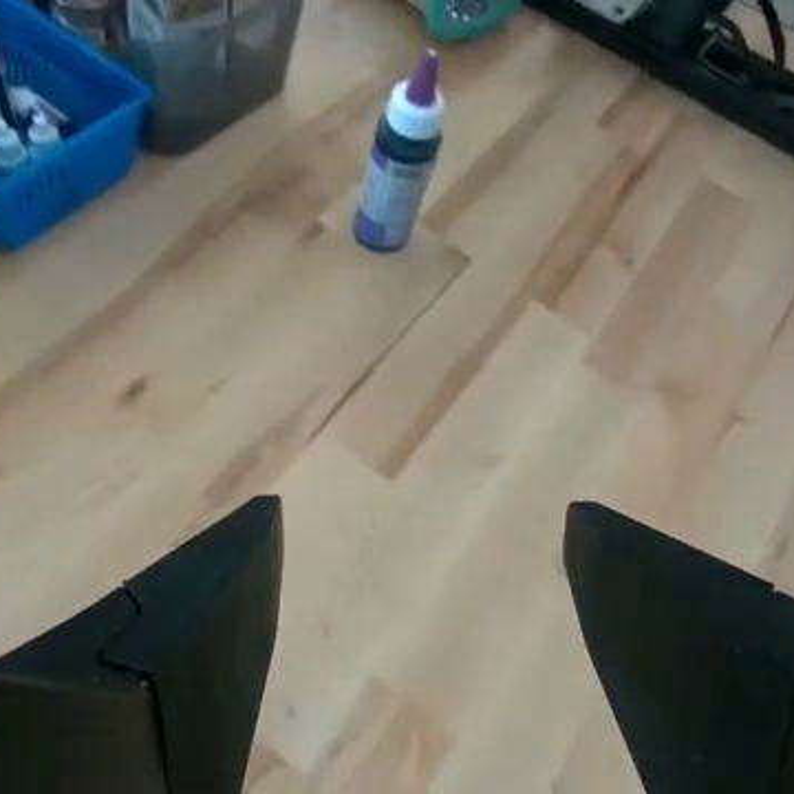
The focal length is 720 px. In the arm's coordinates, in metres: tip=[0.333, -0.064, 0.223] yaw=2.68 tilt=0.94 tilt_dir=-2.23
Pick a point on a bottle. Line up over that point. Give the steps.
Bottle: at (411, 124)
Going straight down, the gripper lands at: (244, 729)
Offset right in the image: about 0.045 m
Offset up in the image: about 0.264 m
Image right, in the arm's axes = (cos(yaw), sin(yaw)) = (cos(2.68), sin(2.68)) = (-0.895, 0.445)
Image up, in the arm's axes = (-sin(yaw), cos(yaw)) = (-0.445, -0.895)
Move = offset right * image right + offset up * image up = 0.045 * (-0.895, 0.445) + 0.264 * (-0.445, -0.895) = (-0.158, -0.216) m
Goal = tip + move = (0.333, -0.064) + (-0.158, -0.216) = (0.175, -0.280) m
Distance to move = sqrt((-0.158)^2 + (-0.216)^2) = 0.268 m
Lined up already (within 0.02 m)? 0.268 >= 0.02, so no
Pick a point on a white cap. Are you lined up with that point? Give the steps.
White cap: at (5, 142)
Going straight down, the gripper lands at: (244, 729)
Offset right in the image: about -0.151 m
Offset up in the image: about 0.262 m
Image right, in the arm's axes = (cos(yaw), sin(yaw)) = (cos(2.68), sin(2.68)) = (-0.895, 0.445)
Image up, in the arm's axes = (-sin(yaw), cos(yaw)) = (-0.445, -0.895)
Move = offset right * image right + offset up * image up = -0.151 * (-0.895, 0.445) + 0.262 * (-0.445, -0.895) = (0.019, -0.302) m
Goal = tip + move = (0.333, -0.064) + (0.019, -0.302) = (0.352, -0.366) m
Distance to move = sqrt(0.019^2 + (-0.302)^2) = 0.303 m
Lined up (within 0.02 m)? 0.303 >= 0.02, so no
